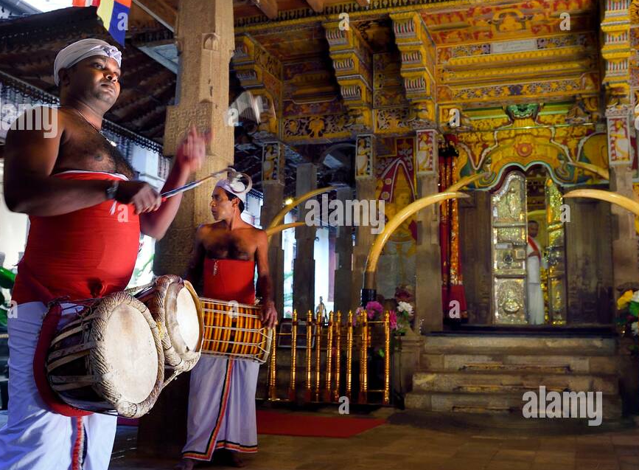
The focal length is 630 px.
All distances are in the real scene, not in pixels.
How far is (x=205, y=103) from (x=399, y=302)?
5037mm

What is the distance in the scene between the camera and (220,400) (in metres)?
4.73

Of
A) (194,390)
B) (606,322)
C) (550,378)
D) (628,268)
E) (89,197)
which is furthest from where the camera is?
(606,322)

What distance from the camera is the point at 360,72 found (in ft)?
35.5

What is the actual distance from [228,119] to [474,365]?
5103 millimetres

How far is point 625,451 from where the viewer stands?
5278 mm

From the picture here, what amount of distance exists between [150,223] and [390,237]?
32.6 ft

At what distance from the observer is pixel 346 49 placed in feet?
34.0

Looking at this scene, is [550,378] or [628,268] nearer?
[550,378]

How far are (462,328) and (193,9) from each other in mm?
8215

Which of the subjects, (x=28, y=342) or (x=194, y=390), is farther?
(x=194, y=390)

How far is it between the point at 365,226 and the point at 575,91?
428 centimetres

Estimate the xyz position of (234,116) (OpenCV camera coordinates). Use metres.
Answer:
(-0.70, -0.98, 5.33)

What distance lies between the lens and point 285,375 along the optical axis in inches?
337

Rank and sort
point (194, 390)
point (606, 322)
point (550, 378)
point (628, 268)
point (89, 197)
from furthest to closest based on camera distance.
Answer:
point (606, 322), point (628, 268), point (550, 378), point (194, 390), point (89, 197)

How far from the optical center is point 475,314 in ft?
40.3

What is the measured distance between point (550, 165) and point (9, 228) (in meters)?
15.3

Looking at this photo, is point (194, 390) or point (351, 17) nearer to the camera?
point (194, 390)

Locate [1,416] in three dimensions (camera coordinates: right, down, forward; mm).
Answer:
(-3583, 2052, 7237)

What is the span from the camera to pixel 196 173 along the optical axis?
17.1ft

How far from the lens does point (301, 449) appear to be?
5.34 metres

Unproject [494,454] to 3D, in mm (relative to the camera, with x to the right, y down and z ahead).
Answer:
(1448, 1813, 5128)

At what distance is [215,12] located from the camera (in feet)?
17.8
